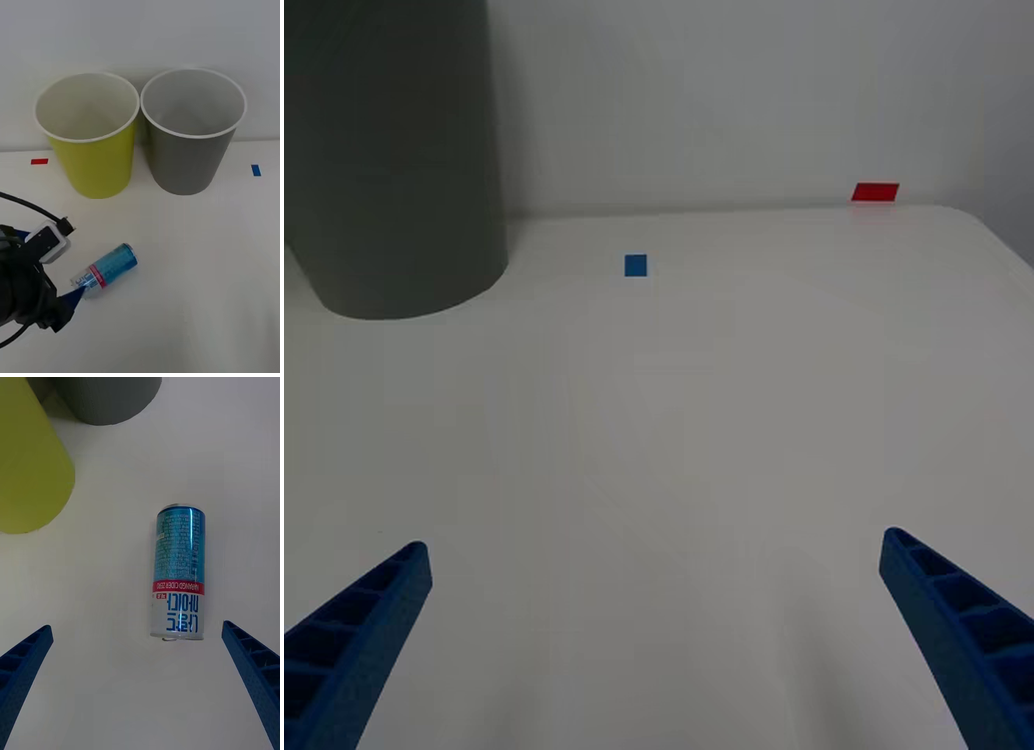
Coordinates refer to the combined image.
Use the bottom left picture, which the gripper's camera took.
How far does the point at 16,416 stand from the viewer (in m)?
0.206

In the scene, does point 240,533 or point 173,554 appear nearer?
point 173,554

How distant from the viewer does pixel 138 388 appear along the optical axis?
306mm

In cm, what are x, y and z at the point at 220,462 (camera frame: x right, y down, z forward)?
(10.3, -12.9, 28.8)

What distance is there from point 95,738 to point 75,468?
0.339 metres

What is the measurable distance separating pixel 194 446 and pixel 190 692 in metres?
0.295

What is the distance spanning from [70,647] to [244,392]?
403 millimetres

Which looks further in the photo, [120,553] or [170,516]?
[120,553]

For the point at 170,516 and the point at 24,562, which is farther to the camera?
the point at 24,562

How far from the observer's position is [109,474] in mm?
319

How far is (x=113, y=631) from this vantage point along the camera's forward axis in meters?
0.261

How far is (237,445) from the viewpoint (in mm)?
290

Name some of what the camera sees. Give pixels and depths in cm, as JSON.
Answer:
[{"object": "can", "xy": [178, 578], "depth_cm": 21.3}]

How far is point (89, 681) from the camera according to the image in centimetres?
25.2

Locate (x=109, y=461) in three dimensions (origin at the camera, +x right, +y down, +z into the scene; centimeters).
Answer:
(-4.1, -14.6, 32.4)

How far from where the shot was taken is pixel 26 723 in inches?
10.08

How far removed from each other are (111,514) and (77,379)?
16.7 centimetres

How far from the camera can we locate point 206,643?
0.768 ft
